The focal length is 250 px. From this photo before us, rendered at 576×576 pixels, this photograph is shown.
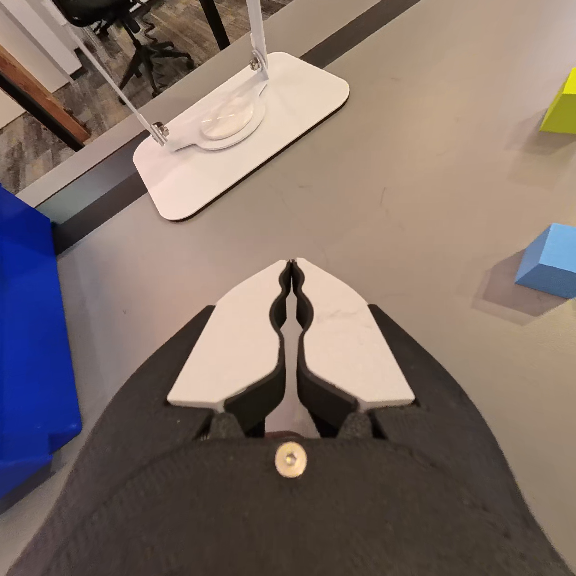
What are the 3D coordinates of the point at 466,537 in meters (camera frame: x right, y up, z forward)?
(0.028, -0.039, 0.040)

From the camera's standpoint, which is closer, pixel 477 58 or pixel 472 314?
pixel 472 314

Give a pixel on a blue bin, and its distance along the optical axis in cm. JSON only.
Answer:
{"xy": [20, 324], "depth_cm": 18.9}

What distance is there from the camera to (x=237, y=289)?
0.339ft

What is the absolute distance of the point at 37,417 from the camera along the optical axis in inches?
6.35

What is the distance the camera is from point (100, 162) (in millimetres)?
337

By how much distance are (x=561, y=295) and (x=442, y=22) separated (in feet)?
0.97

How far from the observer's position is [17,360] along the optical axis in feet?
0.56

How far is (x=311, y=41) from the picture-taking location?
0.30 meters

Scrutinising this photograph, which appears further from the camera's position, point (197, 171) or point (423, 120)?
point (197, 171)

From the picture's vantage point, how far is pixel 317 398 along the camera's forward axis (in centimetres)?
7.0

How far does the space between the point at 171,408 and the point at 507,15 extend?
399 mm

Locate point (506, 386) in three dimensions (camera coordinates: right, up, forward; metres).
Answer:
(0.109, -0.049, 0.126)

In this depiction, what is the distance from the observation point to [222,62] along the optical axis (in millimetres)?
350

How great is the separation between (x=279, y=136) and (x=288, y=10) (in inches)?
10.66

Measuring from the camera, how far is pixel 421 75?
0.23m

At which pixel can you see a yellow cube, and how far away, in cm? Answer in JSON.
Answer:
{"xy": [570, 108], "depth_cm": 15.5}

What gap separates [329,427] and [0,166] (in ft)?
11.79

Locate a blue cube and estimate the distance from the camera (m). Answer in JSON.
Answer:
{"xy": [560, 262], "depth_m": 0.118}
